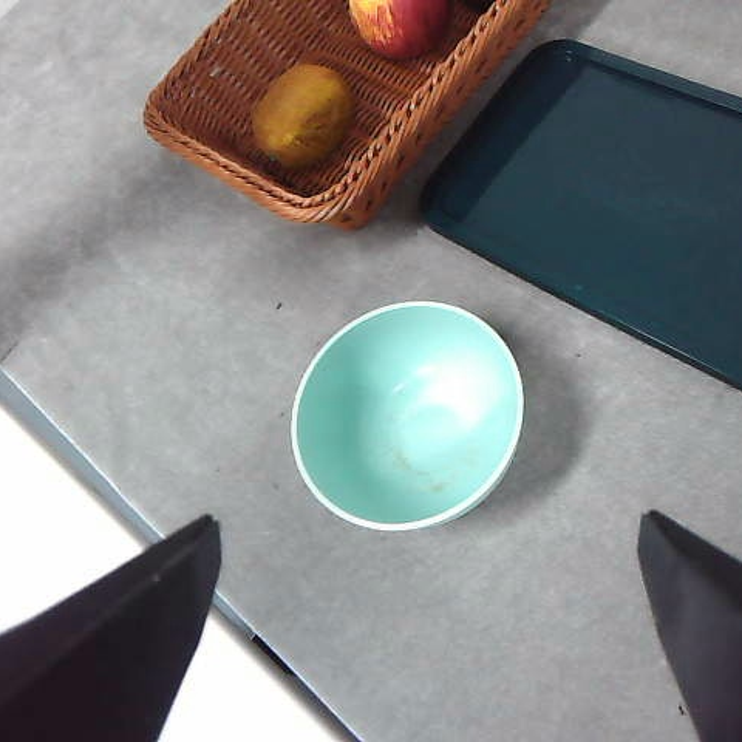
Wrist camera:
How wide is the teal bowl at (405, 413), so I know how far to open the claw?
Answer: About 12cm.
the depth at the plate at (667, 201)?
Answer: About 41cm.
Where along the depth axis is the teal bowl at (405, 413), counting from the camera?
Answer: About 40cm.
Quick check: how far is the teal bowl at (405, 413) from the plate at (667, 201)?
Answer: About 20cm.
